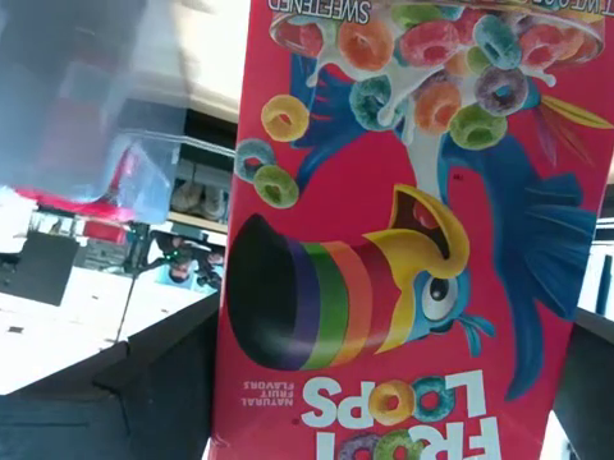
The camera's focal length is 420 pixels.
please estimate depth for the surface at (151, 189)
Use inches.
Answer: 9.3 in.
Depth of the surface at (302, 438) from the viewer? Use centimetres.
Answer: 8.3 cm.
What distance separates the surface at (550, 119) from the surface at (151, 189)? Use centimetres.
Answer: 20.9 cm.
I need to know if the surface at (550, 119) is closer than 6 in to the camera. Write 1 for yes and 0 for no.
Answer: 1
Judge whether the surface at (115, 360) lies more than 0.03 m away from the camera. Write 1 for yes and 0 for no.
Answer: 1
